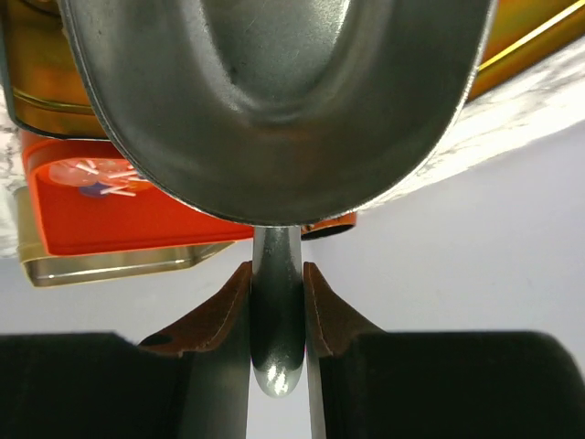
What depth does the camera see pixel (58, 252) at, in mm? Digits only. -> 259
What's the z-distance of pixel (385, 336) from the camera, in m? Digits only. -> 0.034
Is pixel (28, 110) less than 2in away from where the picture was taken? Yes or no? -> no
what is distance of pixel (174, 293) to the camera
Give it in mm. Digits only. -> 622
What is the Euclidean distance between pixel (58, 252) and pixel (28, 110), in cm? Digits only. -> 18.2
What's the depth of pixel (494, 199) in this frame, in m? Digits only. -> 0.496
